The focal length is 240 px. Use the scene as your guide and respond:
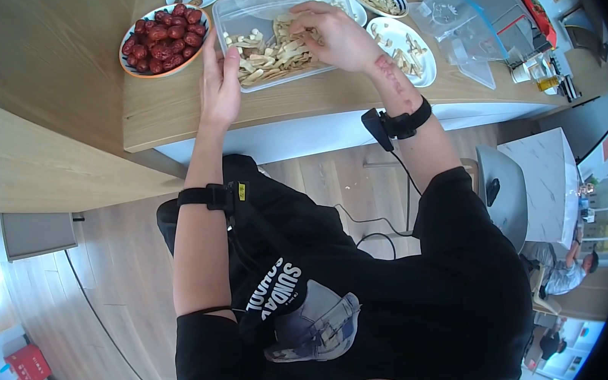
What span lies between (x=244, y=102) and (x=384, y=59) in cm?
22.8

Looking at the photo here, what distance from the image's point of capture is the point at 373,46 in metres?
0.254

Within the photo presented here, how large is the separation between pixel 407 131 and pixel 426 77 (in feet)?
0.808

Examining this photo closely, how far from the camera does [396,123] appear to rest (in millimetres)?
305

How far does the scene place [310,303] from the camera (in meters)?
0.338

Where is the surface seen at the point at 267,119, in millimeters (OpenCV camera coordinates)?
(-61, -120, 385)

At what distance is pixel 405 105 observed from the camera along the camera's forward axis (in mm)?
284

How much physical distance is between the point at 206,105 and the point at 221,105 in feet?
0.084

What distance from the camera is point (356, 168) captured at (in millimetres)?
1311

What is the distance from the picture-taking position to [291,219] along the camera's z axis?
0.483 m

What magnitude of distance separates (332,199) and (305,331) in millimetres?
1004

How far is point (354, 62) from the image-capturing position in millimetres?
270

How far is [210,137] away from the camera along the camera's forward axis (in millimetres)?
295

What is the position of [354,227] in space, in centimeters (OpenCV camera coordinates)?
(28.5, 21.4, 128.8)

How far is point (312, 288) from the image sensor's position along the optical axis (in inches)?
13.58

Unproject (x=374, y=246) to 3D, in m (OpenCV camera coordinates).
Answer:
(0.394, 0.313, 1.229)

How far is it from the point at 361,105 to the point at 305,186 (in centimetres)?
85.5
